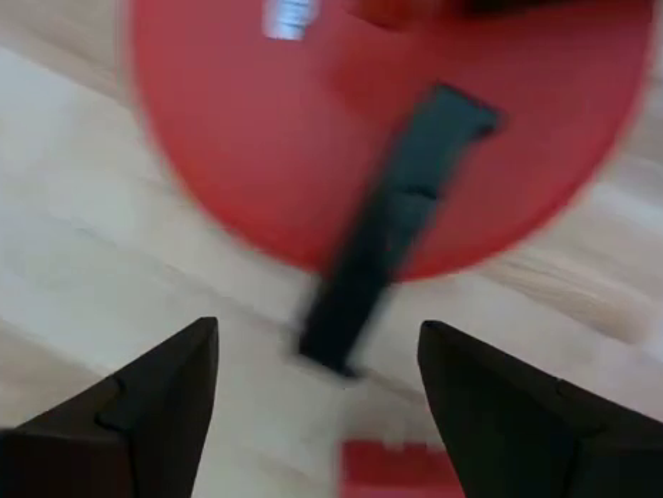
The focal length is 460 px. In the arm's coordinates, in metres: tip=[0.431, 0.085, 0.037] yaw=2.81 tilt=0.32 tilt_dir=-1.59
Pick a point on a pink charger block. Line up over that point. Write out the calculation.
Pink charger block: at (401, 480)
Where the gripper would land: (322, 336)
Error right in the image ≈ 0.023 m
Error up in the image ≈ -0.047 m
Image right, in the arm's axes = (cos(yaw), sin(yaw)) = (cos(2.81), sin(2.81)) = (-0.946, 0.326)
Image up, in the arm's axes = (-sin(yaw), cos(yaw)) = (-0.326, -0.946)
Move = error right × image right + error up × image up = 0.023 × (-0.946, 0.326) + (-0.047) × (-0.326, -0.946) = (-0.006, 0.052) m
New position = tip + move = (0.431, 0.085) + (-0.006, 0.052) = (0.425, 0.137) m
Distance to move = √((-0.006)² + 0.052²) = 0.052 m
Lined up already (within 0.02 m)? 0.052 ≥ 0.02, so no
